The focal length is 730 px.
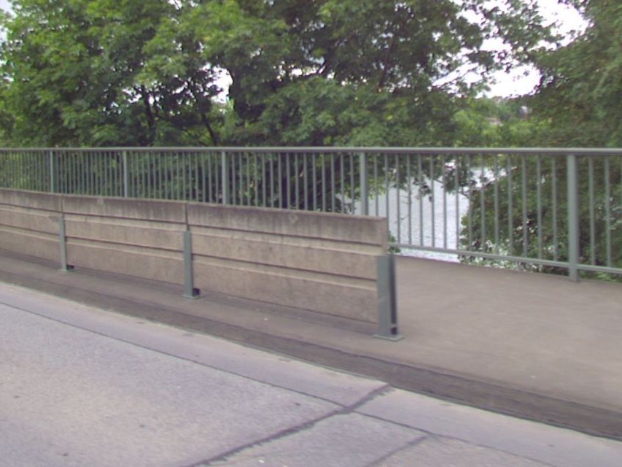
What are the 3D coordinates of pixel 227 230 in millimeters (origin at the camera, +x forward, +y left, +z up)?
(6066, 698, 23)

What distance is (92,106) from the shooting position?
12.6 metres

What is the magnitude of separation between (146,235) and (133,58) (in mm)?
6810

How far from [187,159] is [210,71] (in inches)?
74.6

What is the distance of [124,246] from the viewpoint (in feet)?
23.2

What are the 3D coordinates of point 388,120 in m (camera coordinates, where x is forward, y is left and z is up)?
(10.60, -1.13, 1.62)

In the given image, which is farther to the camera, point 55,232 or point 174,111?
point 174,111

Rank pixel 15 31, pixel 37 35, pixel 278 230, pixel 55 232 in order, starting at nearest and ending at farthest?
1. pixel 278 230
2. pixel 55 232
3. pixel 37 35
4. pixel 15 31

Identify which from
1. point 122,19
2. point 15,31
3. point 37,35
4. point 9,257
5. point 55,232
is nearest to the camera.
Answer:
point 55,232

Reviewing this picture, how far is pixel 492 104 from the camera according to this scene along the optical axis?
12771 millimetres

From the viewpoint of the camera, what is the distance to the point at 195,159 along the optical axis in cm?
1230

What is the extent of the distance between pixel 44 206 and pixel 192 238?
8.41 feet

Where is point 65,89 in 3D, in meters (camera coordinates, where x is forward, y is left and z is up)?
(13.84, 4.79, 2.72)

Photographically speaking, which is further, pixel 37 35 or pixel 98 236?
pixel 37 35

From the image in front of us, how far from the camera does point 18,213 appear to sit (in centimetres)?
849

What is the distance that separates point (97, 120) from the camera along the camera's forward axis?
12673 millimetres

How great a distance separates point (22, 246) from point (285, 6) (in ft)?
22.2

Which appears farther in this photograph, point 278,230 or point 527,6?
point 527,6

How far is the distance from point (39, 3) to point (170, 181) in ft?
19.3

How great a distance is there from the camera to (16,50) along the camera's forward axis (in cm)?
1388

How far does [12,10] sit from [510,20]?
9451 mm

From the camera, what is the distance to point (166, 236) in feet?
21.6

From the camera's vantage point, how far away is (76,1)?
12439 mm
